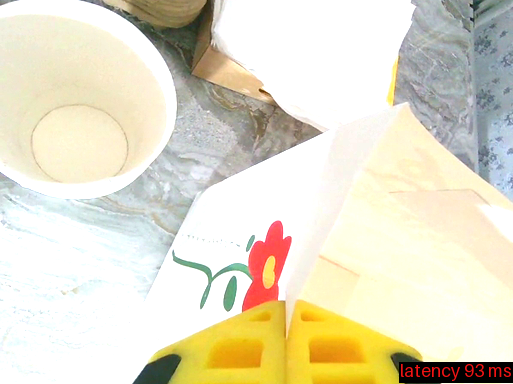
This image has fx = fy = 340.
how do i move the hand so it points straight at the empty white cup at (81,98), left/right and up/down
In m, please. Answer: 0.143 meters to the left / 0.030 meters up
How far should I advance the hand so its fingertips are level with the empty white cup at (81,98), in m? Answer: Roughly 0.172 meters
